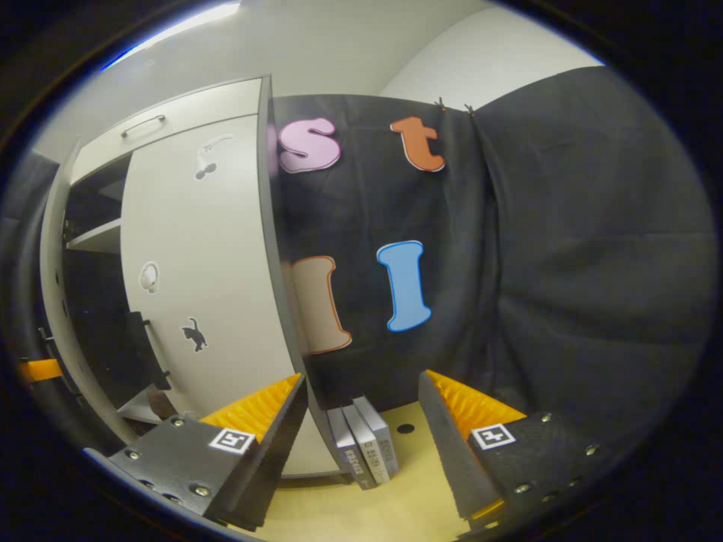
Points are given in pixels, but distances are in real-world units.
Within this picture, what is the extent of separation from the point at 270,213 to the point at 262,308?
0.471 feet

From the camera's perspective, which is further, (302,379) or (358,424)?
(358,424)

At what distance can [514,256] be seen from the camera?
0.735 m

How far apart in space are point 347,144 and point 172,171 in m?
0.563

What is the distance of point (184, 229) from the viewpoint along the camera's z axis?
26.6 centimetres

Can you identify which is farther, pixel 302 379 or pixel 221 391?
pixel 221 391

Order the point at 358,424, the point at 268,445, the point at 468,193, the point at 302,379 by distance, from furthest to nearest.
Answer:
the point at 468,193, the point at 358,424, the point at 302,379, the point at 268,445

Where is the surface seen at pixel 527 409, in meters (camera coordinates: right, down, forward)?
(0.686, 0.642, 0.661)

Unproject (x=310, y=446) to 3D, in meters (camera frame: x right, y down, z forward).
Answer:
(-0.091, 0.358, 0.320)

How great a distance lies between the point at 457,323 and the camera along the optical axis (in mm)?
776

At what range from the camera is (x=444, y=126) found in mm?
785

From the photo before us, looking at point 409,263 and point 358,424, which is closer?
point 358,424

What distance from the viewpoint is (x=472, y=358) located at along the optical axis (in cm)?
82.7

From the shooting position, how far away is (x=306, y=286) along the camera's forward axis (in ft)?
2.103

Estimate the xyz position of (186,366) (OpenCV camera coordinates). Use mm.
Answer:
(-258, 159, 261)

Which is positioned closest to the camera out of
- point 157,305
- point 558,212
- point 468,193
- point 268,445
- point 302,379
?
point 268,445

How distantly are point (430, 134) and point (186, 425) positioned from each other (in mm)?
1014

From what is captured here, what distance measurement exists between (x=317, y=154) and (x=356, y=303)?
522 mm

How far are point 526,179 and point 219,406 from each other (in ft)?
3.541

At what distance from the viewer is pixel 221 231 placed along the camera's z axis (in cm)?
28.2

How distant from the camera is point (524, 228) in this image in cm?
68.9

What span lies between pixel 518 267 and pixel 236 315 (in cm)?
83.6

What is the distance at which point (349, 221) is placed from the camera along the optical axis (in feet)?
2.212
